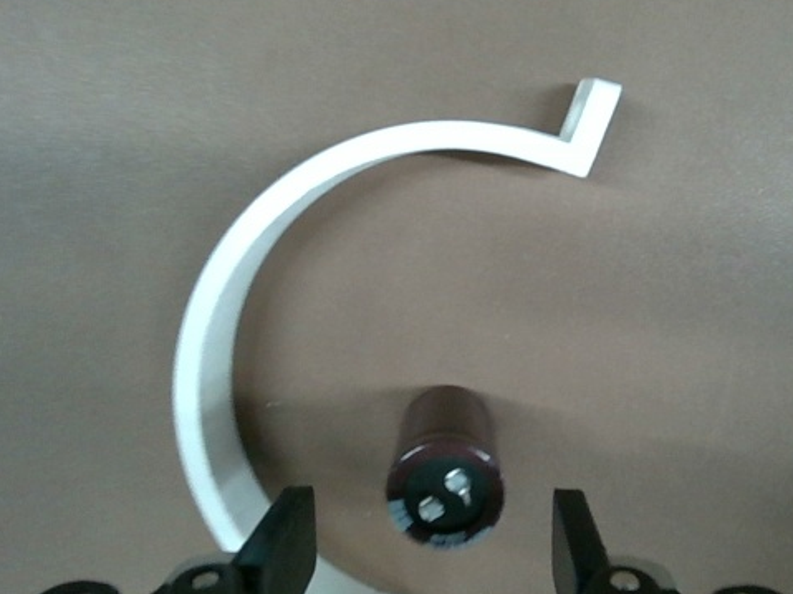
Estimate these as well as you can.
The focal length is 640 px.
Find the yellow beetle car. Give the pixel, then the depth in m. I can't see the yellow beetle car here.
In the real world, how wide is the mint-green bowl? The camera can't see the mint-green bowl from here.
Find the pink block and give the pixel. I can't find the pink block in this picture.
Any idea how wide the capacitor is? 0.027 m
